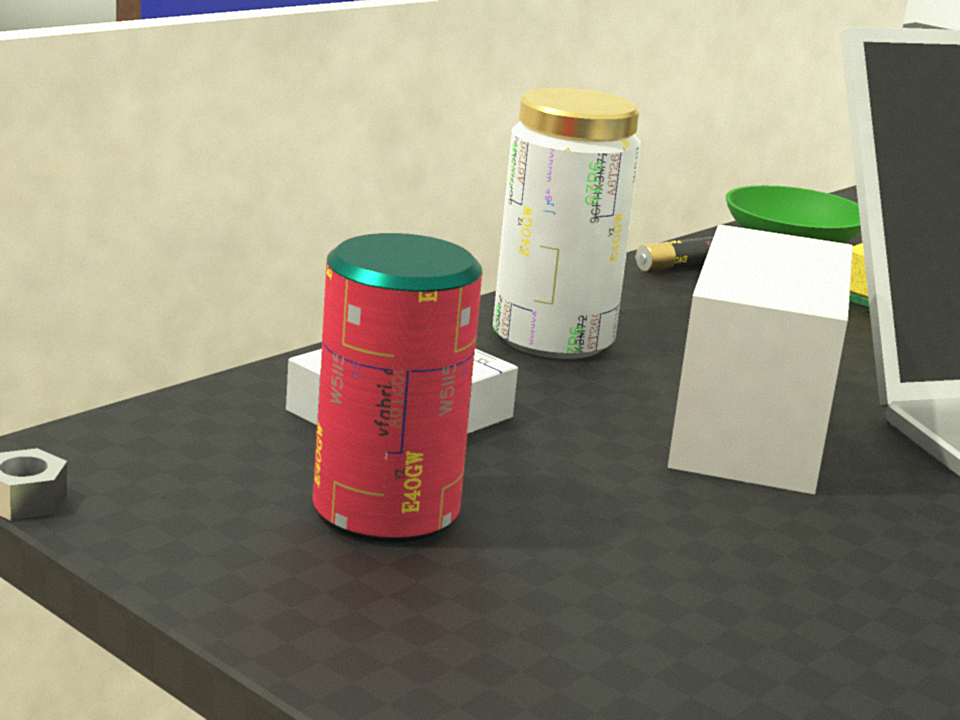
- in the picture how much farther away the bowl at x=795, y=212 is than the can at x=395, y=385
Give it in cm. Return JSON.
- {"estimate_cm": 54.3}
- Tell me how far into the scene the battery at x=673, y=254 sits, measured from the camera. Give it in cm. Return JSON.
- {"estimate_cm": 106.9}
- What's nearer the camera in this picture, the box at x=762, y=359 or the point at x=503, y=167? Return JSON.
- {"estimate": "box at x=762, y=359"}
- Give me the range from the camera to the point at x=813, y=403. Give it in cm. Return JSON.
- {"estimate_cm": 75.4}
- Determine the distance from the point at x=813, y=403 to the bowl at x=795, y=212. Give it in cm. Return JSON.
- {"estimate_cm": 47.1}
- How far would I have to move to get from the point at x=409, y=327 to the can at x=395, y=385 in a straight line (cm)? Return JSON.
- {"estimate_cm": 2.6}
- What distance is the point at x=674, y=693 from the camera at (cm)? Return JSON.
- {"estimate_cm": 60.0}
